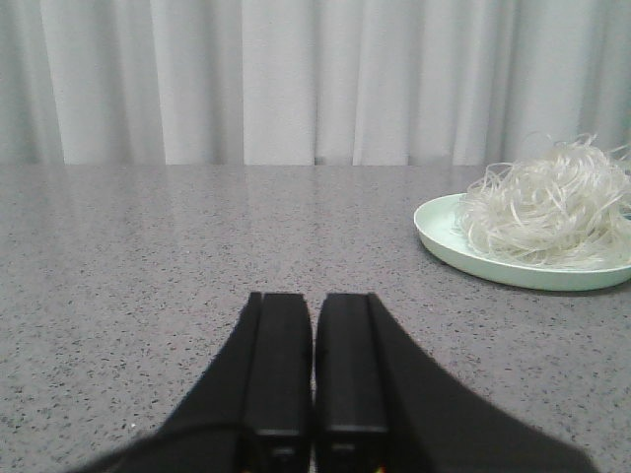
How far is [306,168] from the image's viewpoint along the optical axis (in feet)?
2.316

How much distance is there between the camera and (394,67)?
0.670m

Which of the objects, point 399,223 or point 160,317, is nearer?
point 160,317

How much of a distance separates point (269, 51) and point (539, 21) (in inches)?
14.60

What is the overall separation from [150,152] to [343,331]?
710mm

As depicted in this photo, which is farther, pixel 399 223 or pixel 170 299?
pixel 399 223

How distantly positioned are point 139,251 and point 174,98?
13.76 inches

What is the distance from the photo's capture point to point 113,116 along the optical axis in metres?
0.733

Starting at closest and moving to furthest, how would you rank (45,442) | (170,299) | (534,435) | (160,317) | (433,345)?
(534,435) < (45,442) < (433,345) < (160,317) < (170,299)

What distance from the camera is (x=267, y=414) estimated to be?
0.075m

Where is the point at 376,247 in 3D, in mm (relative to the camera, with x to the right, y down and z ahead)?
(52, 29, 421)

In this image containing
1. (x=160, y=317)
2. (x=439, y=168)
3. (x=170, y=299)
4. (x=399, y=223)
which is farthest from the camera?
(x=439, y=168)

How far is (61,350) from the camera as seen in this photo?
0.926 ft

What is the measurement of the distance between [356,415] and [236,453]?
22 millimetres

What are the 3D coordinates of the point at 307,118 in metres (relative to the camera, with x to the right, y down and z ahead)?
(-0.014, -0.140, 0.703)

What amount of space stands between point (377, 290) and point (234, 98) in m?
0.464

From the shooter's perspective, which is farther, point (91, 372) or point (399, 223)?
point (399, 223)

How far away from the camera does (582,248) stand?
1.197ft

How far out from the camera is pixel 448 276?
36.6cm

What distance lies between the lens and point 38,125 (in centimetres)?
74.1

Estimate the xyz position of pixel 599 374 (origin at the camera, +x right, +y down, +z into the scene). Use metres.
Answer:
(0.149, 0.084, 0.256)

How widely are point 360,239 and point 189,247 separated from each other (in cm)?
15.2

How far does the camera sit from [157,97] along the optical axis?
0.709 metres
